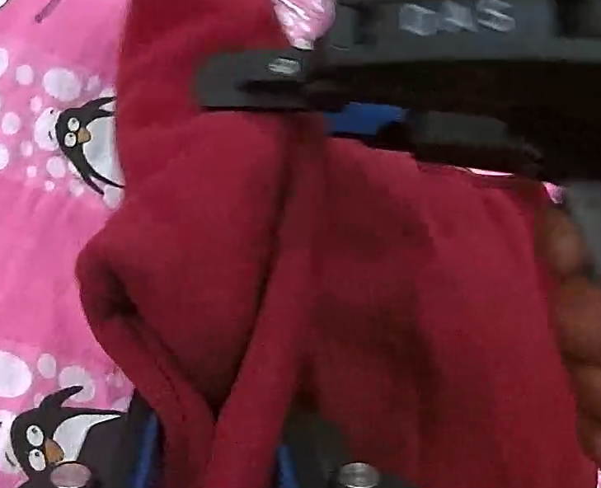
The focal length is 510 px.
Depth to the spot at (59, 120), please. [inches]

about 8.2 inches

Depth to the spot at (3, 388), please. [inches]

about 5.5 inches

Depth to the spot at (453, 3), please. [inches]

about 3.2 inches

